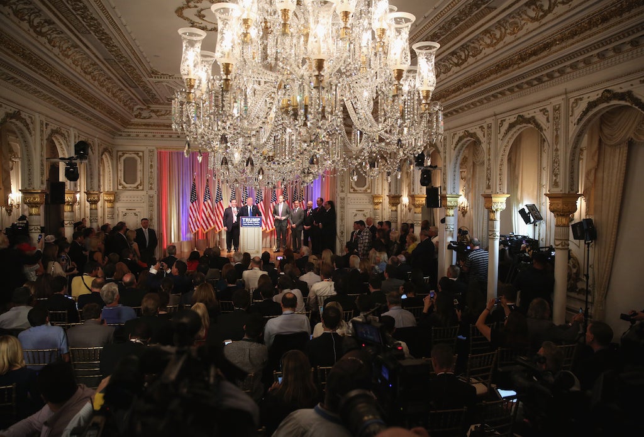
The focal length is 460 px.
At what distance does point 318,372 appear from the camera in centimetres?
366

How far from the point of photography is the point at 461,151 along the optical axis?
419 inches

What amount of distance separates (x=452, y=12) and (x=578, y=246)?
207 inches

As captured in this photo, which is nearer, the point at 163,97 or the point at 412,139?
the point at 412,139

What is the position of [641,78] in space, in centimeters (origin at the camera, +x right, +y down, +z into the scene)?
(385, -168, 560)

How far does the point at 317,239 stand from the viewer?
14586 mm

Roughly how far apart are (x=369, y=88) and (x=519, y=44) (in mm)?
2274

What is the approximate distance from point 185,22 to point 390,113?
3.70 metres

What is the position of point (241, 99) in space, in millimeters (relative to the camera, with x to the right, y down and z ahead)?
(-1018, -1506, 5859)

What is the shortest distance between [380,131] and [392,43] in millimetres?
1945

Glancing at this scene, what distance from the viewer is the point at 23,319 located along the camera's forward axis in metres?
4.80

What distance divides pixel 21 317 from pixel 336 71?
184 inches

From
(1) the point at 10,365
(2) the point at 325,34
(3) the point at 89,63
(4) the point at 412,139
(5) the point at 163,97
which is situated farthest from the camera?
(5) the point at 163,97

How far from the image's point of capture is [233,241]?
48.1 ft

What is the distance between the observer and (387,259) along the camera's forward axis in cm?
979

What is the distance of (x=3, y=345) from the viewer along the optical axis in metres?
3.30

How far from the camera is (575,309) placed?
8.88 metres

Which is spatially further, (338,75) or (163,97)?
(163,97)

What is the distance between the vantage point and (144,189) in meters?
14.9

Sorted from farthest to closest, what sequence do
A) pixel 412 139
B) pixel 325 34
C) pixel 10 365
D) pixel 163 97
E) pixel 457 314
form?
pixel 163 97
pixel 412 139
pixel 457 314
pixel 325 34
pixel 10 365

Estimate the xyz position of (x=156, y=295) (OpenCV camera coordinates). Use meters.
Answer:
(-1.73, 0.80, 4.86)

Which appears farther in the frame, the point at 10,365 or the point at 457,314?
the point at 457,314

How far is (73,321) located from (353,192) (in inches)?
459
